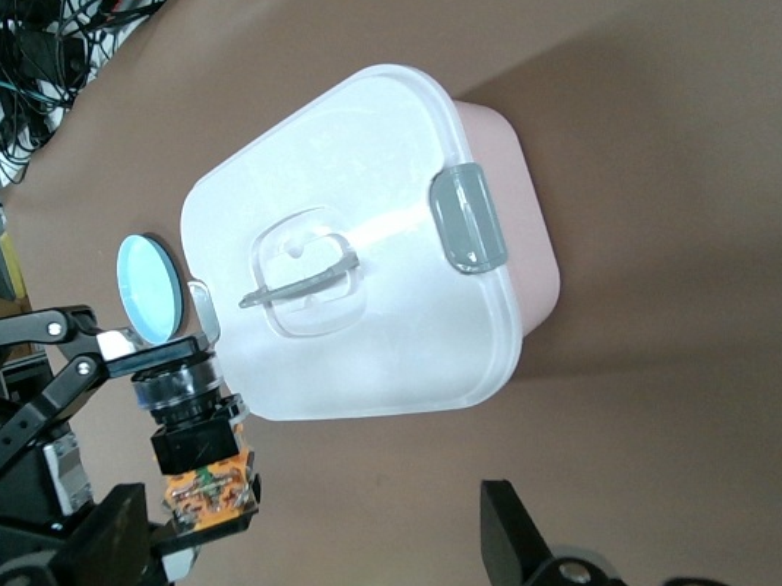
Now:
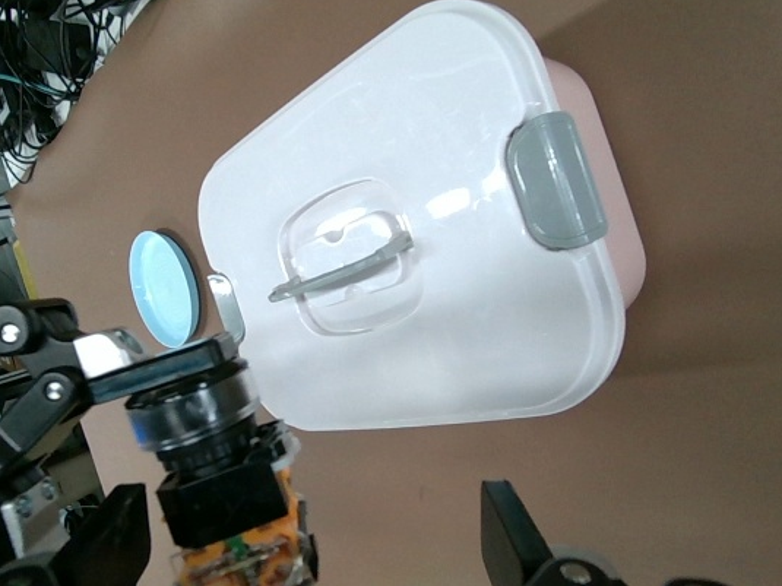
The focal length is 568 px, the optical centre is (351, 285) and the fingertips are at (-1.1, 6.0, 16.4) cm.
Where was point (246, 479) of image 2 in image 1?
[211, 429]
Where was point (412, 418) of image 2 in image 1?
[359, 409]
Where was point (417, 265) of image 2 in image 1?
[362, 280]
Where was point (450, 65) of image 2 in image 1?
[387, 119]
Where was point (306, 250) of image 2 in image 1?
[273, 263]
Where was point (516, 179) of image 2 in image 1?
[437, 215]
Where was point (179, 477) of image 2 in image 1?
[166, 427]
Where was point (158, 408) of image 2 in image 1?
[153, 381]
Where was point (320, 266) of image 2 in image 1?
[284, 278]
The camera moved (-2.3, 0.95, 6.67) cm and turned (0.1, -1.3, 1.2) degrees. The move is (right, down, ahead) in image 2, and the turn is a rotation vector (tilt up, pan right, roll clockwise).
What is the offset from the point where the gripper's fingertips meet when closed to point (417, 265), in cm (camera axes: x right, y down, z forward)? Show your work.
In image 1: (362, 280)
Lens distortion: small
With the camera's turn undone = (362, 280) rotated by (-0.1, 1.3, -1.2) degrees = (375, 281)
Shift in x = 375 - 417 = -42 px
Pixels from centre = 375 - 351 = 24 px
Depth = (focal length * move right - pixels from centre * move ahead) / shift = (568 * (-2.3) - 24 * 6.67) / (-42) = (-1306.4 - 160.08) / (-42) = -1466.48 / (-42) = 34.9 cm
Right of the camera = (x - centre x) * depth / focal length = (417 - 351) * 34.9 / 568 = 4.1 cm
Down from the camera = (y - centre y) * depth / focal length = (265 - 285) * 34.9 / 568 = -1.2 cm
Offset = (right, down, depth) - fingertips = (4.1, -1.2, 34.9) - (-1.1, 6.0, 16.4) = (5.2, -7.2, 18.5) cm
Between the fingers? no
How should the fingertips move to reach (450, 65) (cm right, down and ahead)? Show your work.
In image 1: (387, 119)
Lens distortion: small
With the camera's turn undone = (387, 119) rotated by (-0.1, 1.3, -1.2) degrees = (396, 119)
Shift in x = 396 - 450 = -54 px
Pixels from centre = 396 - 351 = 45 px
Depth = (focal length * move right - pixels from centre * move ahead) / shift = (568 * (-2.3) - 45 * 6.67) / (-54) = (-1306.4 - 300.15) / (-54) = -1606.55 / (-54) = 29.8 cm
Right of the camera ≈ 5.3 cm
Down from the camera ≈ -11.7 cm
Offset = (right, down, depth) - fingertips = (5.3, -11.7, 29.8) - (-1.1, 6.0, 16.4) = (6.4, -17.7, 13.4) cm
Between the fingers? no
